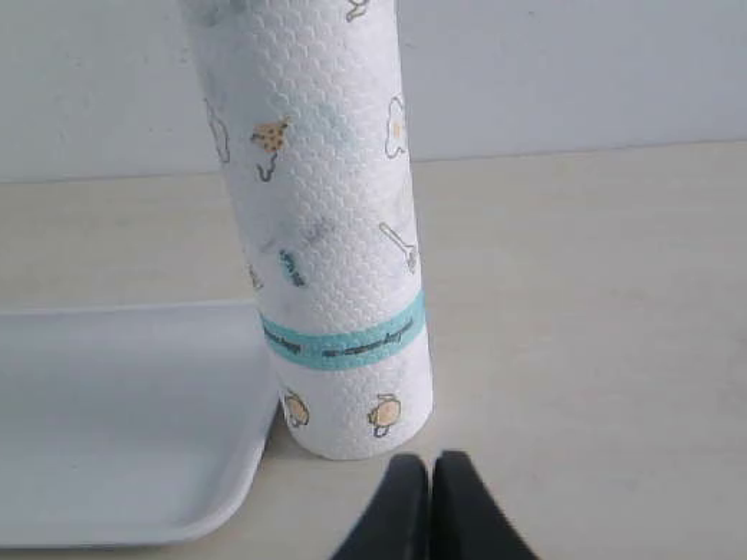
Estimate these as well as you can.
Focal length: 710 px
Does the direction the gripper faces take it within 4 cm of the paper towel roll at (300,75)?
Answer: Nope.
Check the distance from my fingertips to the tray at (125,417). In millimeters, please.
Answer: 337 mm in a straight line.
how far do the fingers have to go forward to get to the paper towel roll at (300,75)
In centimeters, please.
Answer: Around 17.1 cm forward.
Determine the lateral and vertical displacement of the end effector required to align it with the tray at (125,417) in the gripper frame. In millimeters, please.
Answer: The alignment correction needed for the tray at (125,417) in gripper coordinates is 173 mm left and 124 mm down.
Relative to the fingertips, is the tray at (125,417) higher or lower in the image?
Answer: In the image, the tray at (125,417) appears higher than the fingertips.
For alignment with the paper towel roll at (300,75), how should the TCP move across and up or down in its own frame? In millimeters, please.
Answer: Move the gripper 46 mm left and 64 mm up.
